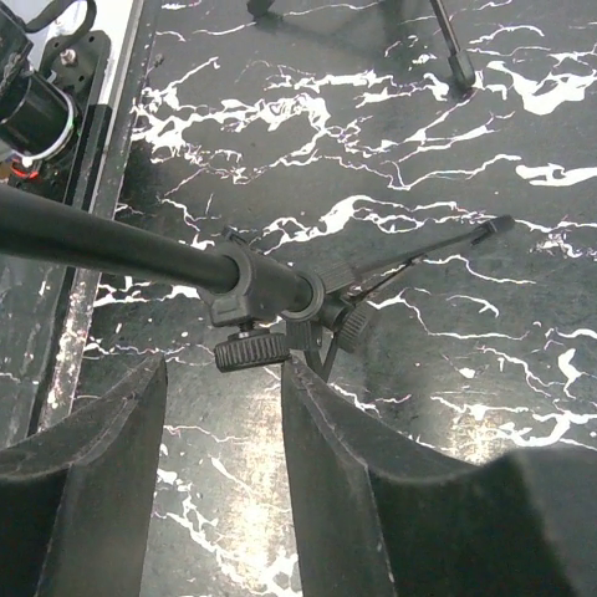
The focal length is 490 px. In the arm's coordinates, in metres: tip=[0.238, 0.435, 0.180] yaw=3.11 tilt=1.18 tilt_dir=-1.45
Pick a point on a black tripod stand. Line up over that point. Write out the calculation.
Black tripod stand: at (459, 62)
Where the gripper would land: (315, 408)
Gap right in the image ≈ 0.102 m
Gap up in the image ≈ 0.200 m
Image right, in the arm's axes = (cos(yaw), sin(yaw)) = (cos(3.11), sin(3.11)) = (-1.000, 0.032)
Image up, in the arm's axes = (-sin(yaw), cos(yaw)) = (-0.032, -1.000)
Move = gap right × image right + gap up × image up = 0.102 × (-1.000, 0.032) + 0.200 × (-0.032, -1.000) = (-0.108, -0.197) m
Target = tip + move = (0.238, 0.435) + (-0.108, -0.197) = (0.130, 0.238) m
Length of the move = √((-0.108)² + (-0.197)²) = 0.225 m
Already lined up (within 0.02 m)? 0.225 ≥ 0.02, so no
